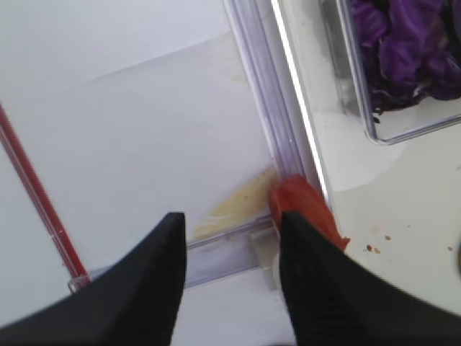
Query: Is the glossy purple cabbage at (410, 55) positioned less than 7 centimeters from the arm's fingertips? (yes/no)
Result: No.
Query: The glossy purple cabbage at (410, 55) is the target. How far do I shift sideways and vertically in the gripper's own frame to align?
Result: Right: 10.0 centimeters, then up: 5.0 centimeters.
